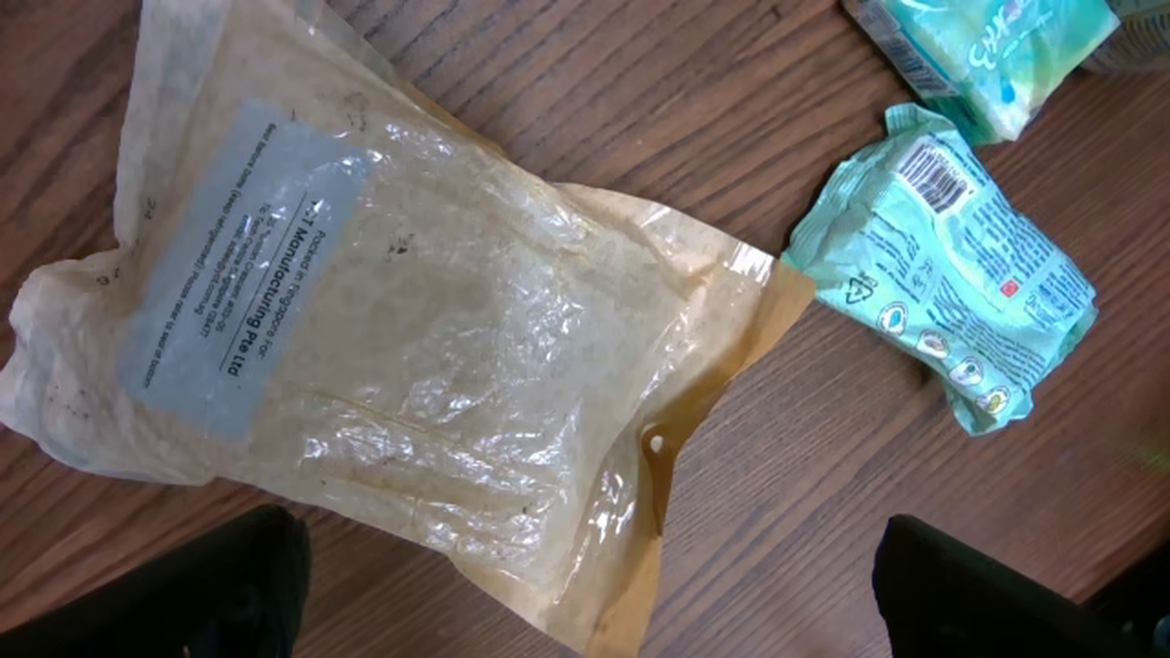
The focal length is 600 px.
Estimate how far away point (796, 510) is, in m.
0.265
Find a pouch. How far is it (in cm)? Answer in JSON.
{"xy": [404, 348], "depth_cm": 15.8}
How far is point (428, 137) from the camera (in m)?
0.151
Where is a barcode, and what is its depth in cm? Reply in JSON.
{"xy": [936, 174], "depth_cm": 20.2}
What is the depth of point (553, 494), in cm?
18.8
